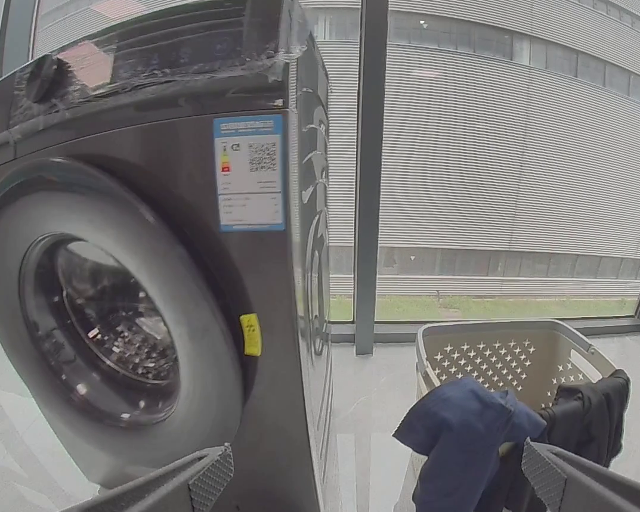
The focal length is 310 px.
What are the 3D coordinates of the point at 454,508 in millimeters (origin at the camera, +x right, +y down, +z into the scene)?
(189, 375, 342)

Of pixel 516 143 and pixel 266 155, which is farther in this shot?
pixel 516 143

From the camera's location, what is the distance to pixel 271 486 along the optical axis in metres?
0.446

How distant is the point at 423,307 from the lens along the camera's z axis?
46.40 inches

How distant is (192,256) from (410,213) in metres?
0.909

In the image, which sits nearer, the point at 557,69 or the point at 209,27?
the point at 209,27

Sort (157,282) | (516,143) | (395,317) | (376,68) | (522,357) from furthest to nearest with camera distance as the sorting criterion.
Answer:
(395,317)
(516,143)
(376,68)
(522,357)
(157,282)

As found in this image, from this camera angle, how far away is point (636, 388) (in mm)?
695

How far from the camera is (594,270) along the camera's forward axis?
106.3cm

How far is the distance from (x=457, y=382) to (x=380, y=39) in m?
0.892

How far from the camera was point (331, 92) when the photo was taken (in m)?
0.932

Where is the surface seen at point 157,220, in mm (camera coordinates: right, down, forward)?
(-152, -35, 280)

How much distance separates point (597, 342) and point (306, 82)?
1.521 m

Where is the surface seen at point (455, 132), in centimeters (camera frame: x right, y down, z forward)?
(45.3, -43.8, 97.8)

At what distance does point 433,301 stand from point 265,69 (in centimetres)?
109.4

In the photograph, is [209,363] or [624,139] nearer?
[209,363]

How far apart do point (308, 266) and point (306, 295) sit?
0.038m

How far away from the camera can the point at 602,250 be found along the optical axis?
103.2cm

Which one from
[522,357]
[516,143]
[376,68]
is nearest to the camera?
[522,357]

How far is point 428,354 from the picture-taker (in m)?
0.606

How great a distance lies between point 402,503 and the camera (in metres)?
0.522

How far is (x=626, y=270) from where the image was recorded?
1.041m

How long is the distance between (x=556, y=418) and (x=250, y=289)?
0.487 metres
